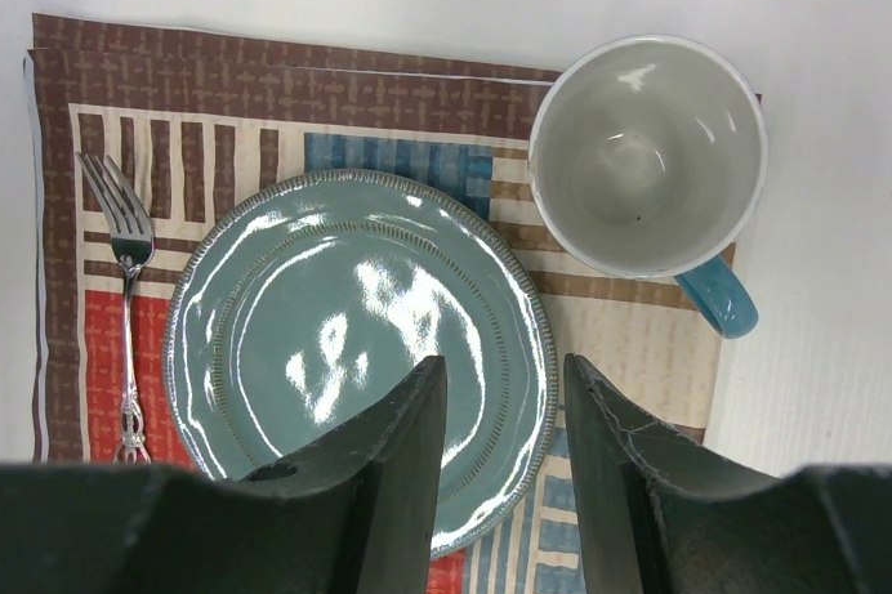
Question: What's the fingertip-to-target distance if the target is the silver fork (centimeters)? A rough figure will do.
Answer: 29 centimeters

Question: Left/right offset of the teal plate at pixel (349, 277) with respect to the end effector (centimeters)? A rough figure will do.
Answer: left: 9 centimeters

Question: How far is the fingertip position from the blue handle (centimeters)? A rough figure will do.
Answer: 10 centimeters

Question: Along the gripper's pointing direction, how far is the fingertip plane from the teal plate (centimeters)? A rough figure will do.
Answer: 12 centimeters

